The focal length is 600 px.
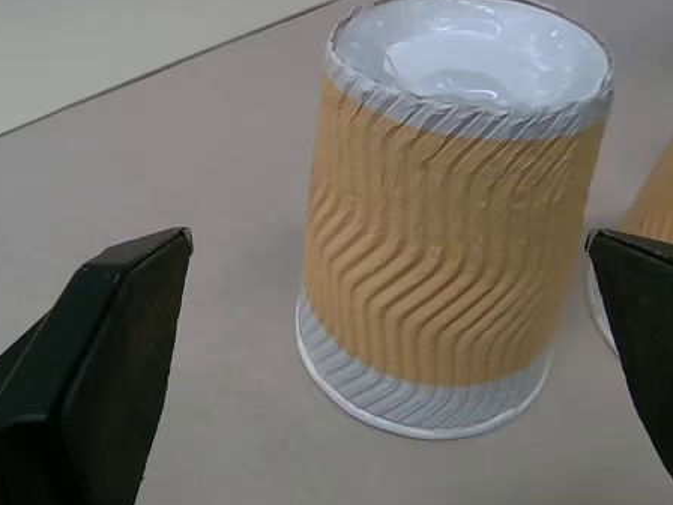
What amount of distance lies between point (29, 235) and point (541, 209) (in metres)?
0.165

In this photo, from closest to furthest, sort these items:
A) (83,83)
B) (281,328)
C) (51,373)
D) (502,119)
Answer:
(51,373), (502,119), (281,328), (83,83)

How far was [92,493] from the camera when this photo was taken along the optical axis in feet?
0.219

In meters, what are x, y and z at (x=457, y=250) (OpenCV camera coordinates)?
(0.023, 0.000, 0.115)

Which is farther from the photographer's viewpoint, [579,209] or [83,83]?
[83,83]

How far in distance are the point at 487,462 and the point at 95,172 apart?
16.8cm

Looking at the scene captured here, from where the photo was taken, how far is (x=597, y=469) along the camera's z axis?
14.2 cm

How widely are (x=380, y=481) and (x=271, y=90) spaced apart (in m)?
0.180

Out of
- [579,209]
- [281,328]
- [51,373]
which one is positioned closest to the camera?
[51,373]

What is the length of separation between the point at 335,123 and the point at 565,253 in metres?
0.056

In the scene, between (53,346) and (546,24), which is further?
(546,24)

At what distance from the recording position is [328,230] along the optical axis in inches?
5.09

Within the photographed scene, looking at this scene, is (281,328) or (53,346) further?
(281,328)

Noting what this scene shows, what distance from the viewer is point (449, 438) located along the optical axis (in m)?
0.147

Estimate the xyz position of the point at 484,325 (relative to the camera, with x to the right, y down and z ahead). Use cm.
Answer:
(3.1, 1.5, 12.6)

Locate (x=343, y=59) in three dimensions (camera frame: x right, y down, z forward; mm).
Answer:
(1, -37, 111)

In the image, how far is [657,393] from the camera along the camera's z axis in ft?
0.275

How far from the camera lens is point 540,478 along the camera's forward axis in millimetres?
141

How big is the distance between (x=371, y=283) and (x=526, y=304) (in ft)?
0.109

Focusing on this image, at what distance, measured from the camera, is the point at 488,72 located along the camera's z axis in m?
0.120

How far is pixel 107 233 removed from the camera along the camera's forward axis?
19.7cm

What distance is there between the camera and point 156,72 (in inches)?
10.94
